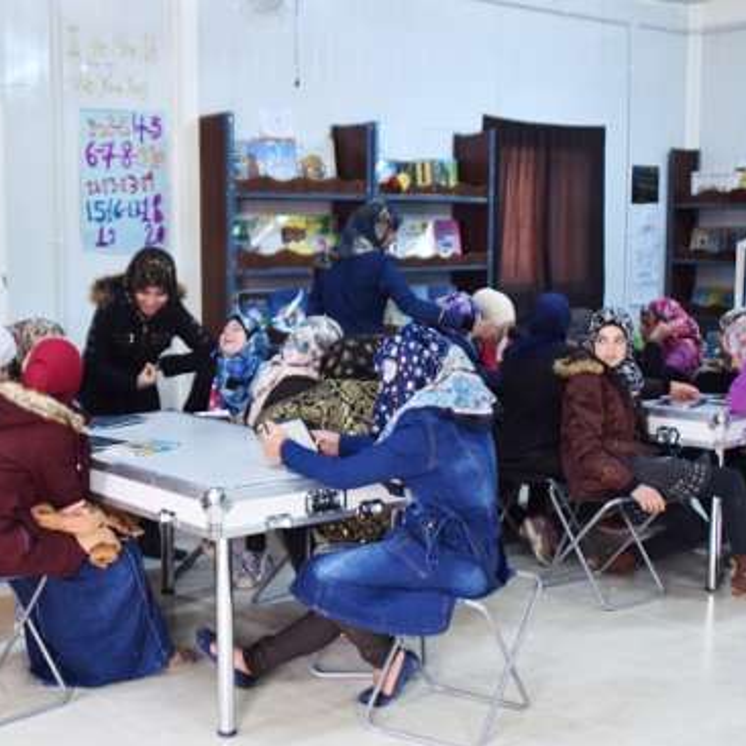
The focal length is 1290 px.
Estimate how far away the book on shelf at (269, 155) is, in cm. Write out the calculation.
Endpoints: (238, 158), (299, 158)
True span ≈ 32.1 cm
Span in the image = 299 - 238 = 61 px
Distance = focal length * true span / span in the image = 1290 * 32.1 / 61 = 678.8 cm
